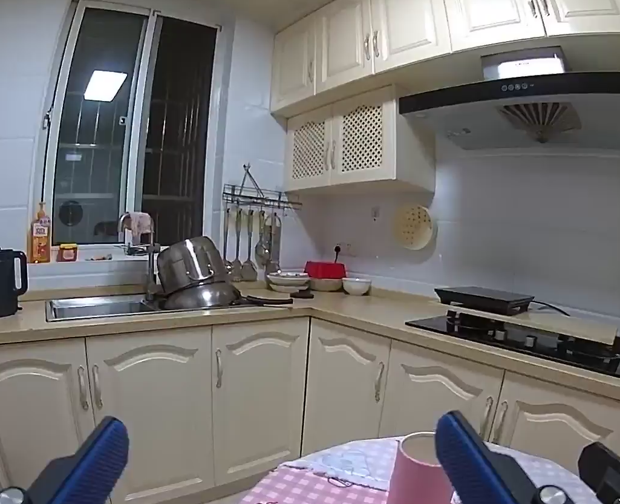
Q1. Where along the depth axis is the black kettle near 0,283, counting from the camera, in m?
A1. 0.92 metres

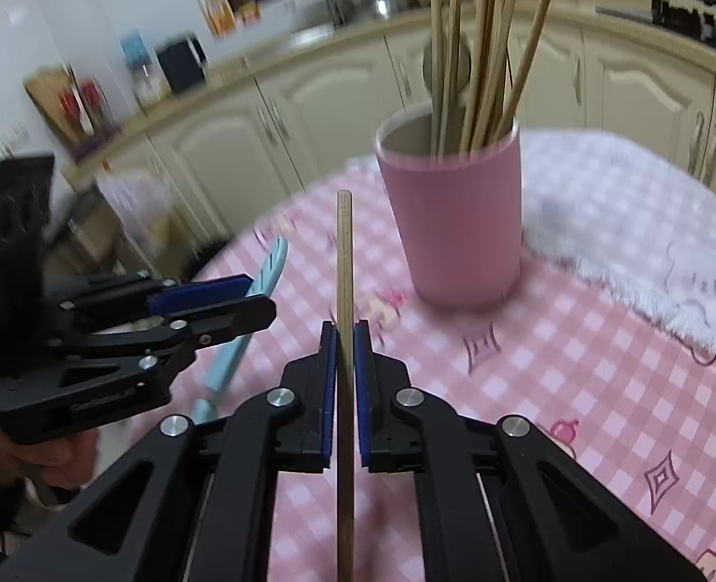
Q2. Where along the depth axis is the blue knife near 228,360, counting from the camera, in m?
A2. 0.17 metres

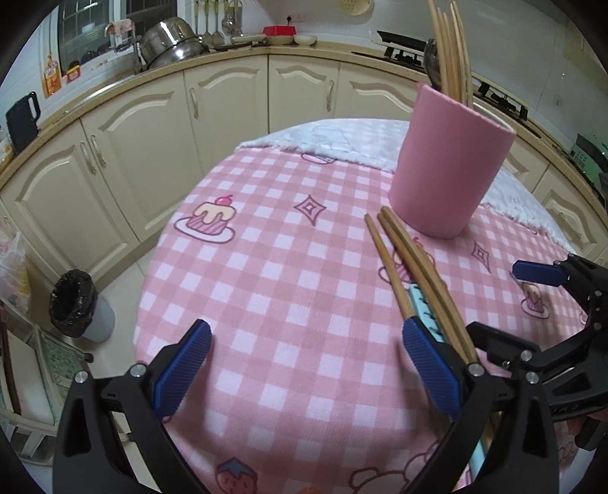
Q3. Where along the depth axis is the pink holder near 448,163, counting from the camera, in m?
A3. 0.13 metres

